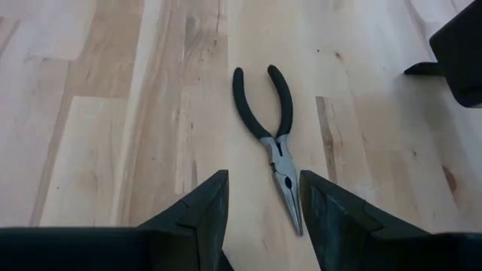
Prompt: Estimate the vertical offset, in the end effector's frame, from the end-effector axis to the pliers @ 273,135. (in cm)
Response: You'd move 2.2 cm down.

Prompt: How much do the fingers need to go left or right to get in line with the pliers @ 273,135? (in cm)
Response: It's 1.8 cm right.

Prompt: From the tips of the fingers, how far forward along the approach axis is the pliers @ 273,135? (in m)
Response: That'd be 0.115 m.

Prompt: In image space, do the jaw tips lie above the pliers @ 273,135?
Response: No.

